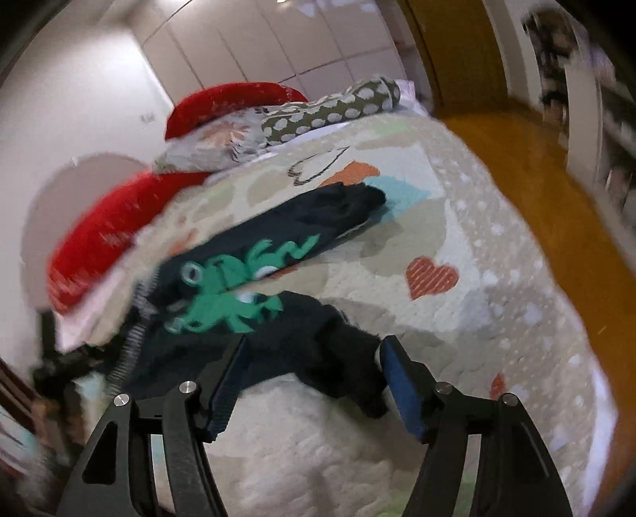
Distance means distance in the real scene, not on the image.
[INFO] distance point x=247, y=142 to point x=448, y=175: 667 mm
[INFO] distance point x=291, y=234 to point x=313, y=138: 434 mm
[INFO] point x=448, y=175 camera range: 253 mm
